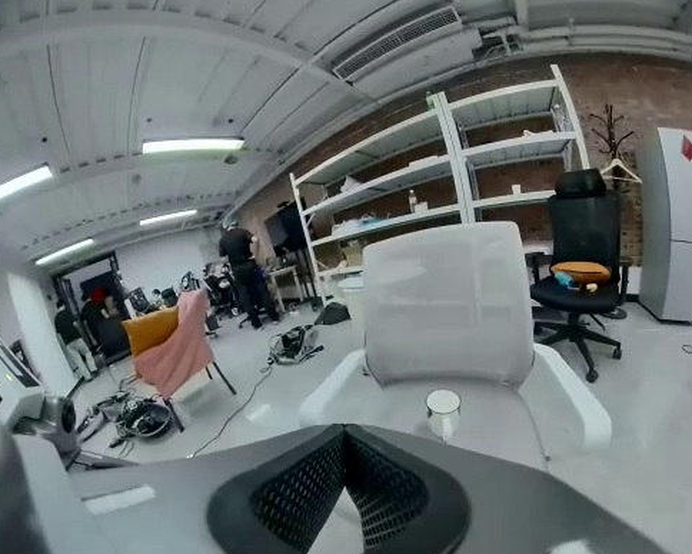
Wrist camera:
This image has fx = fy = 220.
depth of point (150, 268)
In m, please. I'd estimate 4.482 m.
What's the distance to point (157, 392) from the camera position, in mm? Roughly 1614 mm.
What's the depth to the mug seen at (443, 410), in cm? 36.3 cm.
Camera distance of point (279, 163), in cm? 377.8 cm, roughly.
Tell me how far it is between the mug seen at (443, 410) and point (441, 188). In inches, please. Roughly 95.3 in.
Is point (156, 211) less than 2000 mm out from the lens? No
